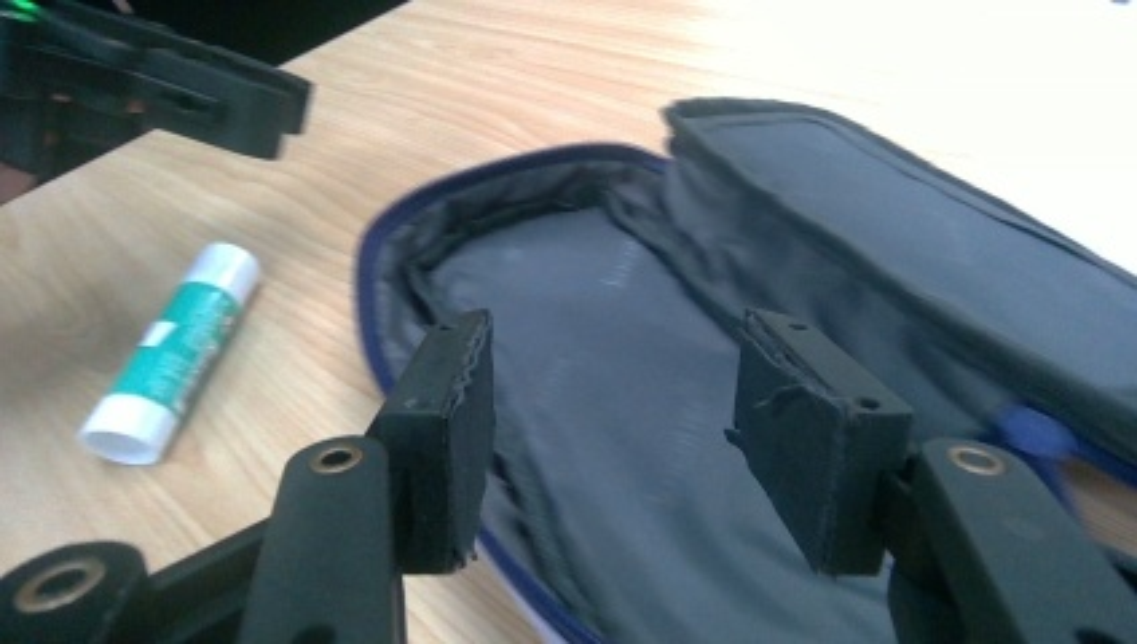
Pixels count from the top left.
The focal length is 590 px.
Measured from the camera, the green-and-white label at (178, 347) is 0.220 meters away.
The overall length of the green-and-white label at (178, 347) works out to 0.098 meters.
